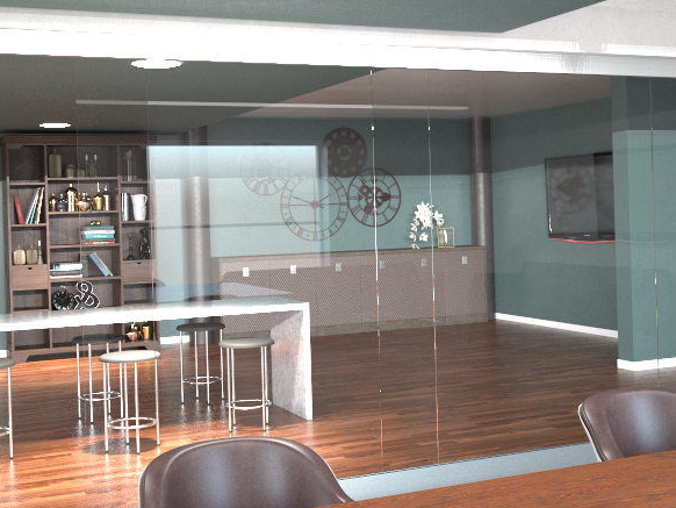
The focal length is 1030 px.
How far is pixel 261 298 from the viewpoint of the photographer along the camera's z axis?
14.2 feet

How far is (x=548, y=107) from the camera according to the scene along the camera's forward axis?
192 inches

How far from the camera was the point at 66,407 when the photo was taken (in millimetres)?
6932

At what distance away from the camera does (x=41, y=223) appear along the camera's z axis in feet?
30.0

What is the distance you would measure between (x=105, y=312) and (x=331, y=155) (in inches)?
45.4

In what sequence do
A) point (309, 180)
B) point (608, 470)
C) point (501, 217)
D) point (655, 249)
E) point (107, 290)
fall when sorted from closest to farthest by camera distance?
point (608, 470) < point (107, 290) < point (309, 180) < point (501, 217) < point (655, 249)

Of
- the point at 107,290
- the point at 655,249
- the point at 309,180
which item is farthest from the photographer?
the point at 655,249

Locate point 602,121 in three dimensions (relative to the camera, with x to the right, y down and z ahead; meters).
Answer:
(1.30, -0.65, 4.99)

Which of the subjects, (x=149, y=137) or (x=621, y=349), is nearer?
(x=149, y=137)

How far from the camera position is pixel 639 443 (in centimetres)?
265

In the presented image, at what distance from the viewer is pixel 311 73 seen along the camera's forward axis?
4392mm

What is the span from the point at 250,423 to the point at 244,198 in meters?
0.94

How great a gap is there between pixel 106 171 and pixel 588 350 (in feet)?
8.03

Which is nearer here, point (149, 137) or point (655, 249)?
point (149, 137)

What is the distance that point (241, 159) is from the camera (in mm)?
4279

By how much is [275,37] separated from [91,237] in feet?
3.61

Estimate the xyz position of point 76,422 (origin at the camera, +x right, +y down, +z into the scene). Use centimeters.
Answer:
(-160, 103, 641)

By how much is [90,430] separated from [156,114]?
127cm

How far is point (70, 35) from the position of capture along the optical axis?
13.1 feet

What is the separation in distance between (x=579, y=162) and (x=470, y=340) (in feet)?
3.37

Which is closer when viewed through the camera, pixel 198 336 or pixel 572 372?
pixel 198 336

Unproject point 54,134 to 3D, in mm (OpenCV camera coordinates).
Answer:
(-2642, -1118, 9661)

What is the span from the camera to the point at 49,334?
30.3ft
